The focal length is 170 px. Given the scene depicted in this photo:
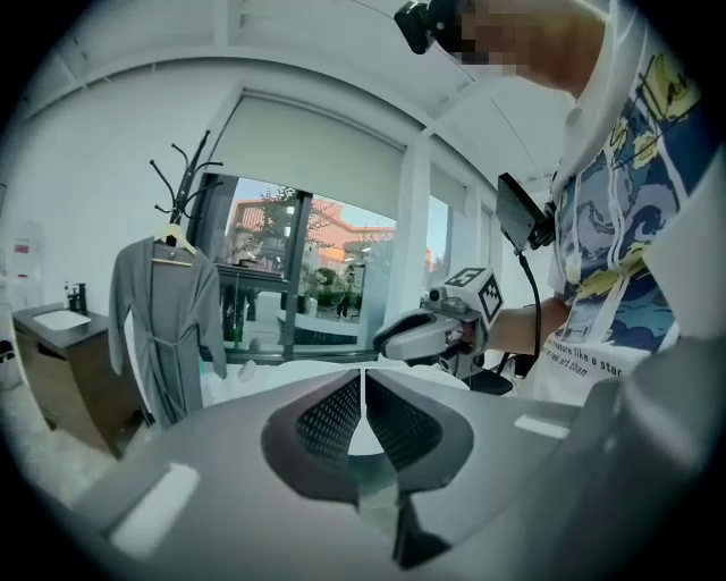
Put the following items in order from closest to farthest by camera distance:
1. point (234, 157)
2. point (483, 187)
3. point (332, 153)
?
1. point (234, 157)
2. point (332, 153)
3. point (483, 187)

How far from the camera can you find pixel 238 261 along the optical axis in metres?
1.029

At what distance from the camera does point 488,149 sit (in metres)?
1.357

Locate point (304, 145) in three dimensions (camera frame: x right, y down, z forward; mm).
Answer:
(-440, -1067, 1027)

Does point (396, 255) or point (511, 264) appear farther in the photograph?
point (511, 264)

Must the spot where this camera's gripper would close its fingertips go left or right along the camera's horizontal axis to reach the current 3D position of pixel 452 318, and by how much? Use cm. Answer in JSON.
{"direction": "right", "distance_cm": 10.4}

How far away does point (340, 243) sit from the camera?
1.397 meters

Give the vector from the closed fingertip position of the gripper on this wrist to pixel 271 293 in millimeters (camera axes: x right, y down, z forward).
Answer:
(-657, -17, 1017)

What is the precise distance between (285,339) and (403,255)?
43.98 inches

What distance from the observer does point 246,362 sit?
97.1 centimetres

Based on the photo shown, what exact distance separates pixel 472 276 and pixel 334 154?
142.6 centimetres

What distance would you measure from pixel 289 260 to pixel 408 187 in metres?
1.165

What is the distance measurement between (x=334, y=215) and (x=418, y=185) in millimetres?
789

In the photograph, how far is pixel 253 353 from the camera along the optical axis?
1.085 meters

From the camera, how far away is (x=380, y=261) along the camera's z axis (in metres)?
1.600

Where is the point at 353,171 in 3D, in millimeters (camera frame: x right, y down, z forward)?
(-81, -934, 1219)

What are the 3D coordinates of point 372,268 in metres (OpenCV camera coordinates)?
(0.085, -0.186, 1.581)

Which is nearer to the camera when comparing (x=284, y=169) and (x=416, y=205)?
(x=284, y=169)

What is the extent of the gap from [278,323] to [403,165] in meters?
1.779

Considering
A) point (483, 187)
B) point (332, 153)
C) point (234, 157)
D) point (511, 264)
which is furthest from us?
point (511, 264)

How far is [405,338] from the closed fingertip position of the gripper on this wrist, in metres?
0.078

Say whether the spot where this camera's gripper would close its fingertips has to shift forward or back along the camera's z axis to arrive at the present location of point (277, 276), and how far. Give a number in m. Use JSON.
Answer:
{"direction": "forward", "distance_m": 1.003}

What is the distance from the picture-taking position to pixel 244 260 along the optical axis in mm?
1045

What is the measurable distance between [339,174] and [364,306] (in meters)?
1.164

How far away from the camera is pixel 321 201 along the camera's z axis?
1236 mm

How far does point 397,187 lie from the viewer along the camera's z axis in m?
1.424
